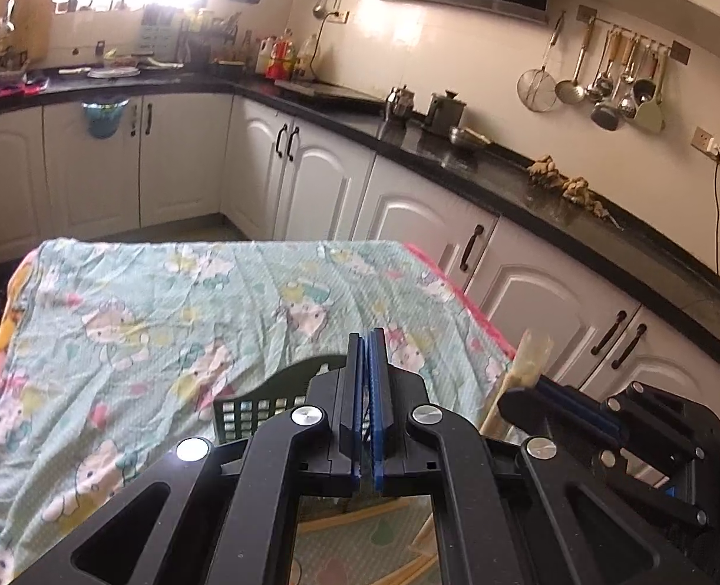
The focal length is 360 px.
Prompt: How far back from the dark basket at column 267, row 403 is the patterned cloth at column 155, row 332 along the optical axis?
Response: 0.15 metres

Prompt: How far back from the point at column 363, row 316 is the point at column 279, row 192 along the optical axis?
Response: 0.74 metres

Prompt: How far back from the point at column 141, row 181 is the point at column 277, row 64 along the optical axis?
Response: 0.26 metres

